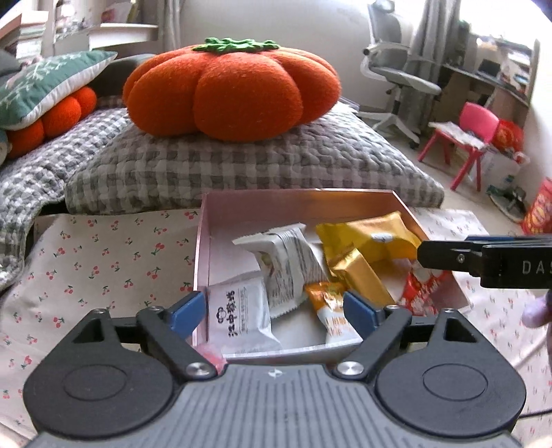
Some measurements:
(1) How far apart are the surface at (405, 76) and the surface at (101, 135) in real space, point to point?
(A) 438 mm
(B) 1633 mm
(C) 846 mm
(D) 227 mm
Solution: B
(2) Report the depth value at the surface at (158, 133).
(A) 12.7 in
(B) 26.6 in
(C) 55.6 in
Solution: A
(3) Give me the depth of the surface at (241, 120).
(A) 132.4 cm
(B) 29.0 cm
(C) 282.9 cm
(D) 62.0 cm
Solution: B
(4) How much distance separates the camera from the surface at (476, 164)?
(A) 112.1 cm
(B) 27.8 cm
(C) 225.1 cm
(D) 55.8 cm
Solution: A
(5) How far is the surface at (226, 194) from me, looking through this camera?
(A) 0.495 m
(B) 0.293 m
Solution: B
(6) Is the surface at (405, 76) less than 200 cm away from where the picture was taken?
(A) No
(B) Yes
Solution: B
